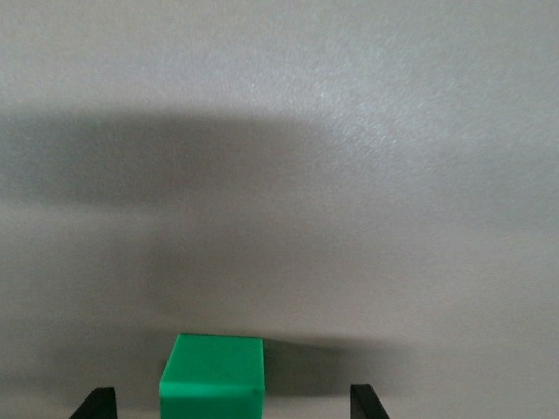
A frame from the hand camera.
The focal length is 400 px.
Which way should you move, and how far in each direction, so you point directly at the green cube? 0.2 in to the left, then 0.7 in up
